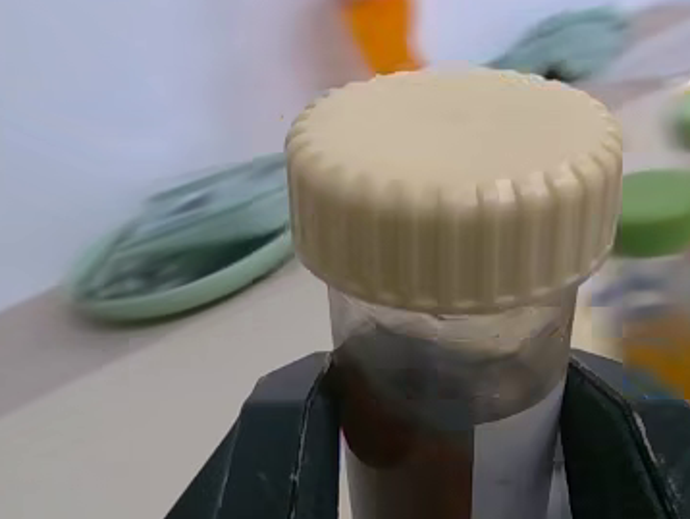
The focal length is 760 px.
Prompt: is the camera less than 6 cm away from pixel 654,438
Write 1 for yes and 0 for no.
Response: 0

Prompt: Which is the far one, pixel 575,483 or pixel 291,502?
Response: pixel 575,483

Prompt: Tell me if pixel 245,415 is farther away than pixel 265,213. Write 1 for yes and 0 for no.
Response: 0

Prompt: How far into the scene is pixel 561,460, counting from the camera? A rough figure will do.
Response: 10 cm

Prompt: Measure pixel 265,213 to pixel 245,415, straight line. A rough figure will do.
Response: 52 cm

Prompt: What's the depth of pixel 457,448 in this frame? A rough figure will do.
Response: 8 cm

